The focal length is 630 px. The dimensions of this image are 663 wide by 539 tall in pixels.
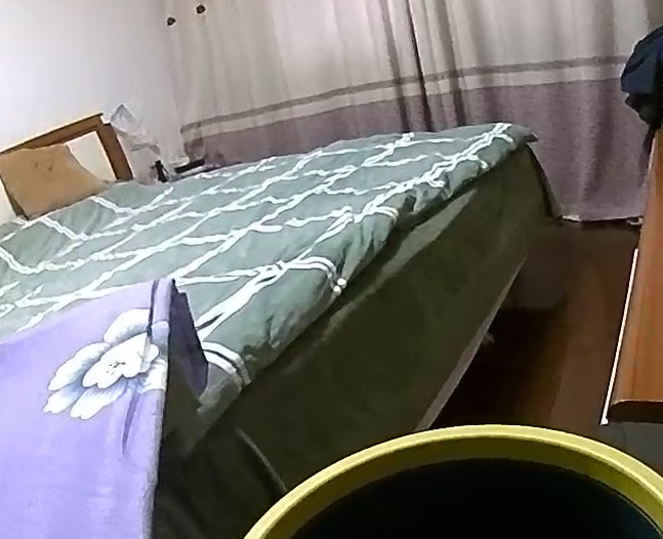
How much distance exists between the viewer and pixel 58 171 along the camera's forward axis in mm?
2711

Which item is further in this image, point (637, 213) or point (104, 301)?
point (637, 213)

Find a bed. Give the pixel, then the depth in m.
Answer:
(256, 243), 1.343 m

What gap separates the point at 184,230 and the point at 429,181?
28.48 inches

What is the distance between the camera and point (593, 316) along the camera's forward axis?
2.013 meters

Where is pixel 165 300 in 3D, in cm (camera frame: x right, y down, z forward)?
(-14.1, 2.1, 52.5)

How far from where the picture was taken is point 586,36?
8.237ft

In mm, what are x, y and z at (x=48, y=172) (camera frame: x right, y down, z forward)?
(-1294, -503, 2676)

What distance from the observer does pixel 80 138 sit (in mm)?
2989

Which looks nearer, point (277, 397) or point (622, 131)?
point (277, 397)

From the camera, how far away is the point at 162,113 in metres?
3.522

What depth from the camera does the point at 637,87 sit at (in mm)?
1943

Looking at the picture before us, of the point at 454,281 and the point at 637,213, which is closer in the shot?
the point at 454,281

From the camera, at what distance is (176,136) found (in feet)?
11.933

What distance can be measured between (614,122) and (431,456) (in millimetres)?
2595

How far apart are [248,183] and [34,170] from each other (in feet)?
3.773

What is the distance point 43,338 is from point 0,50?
2753 mm

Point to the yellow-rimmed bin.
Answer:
(461, 443)

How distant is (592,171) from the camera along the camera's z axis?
8.667 feet
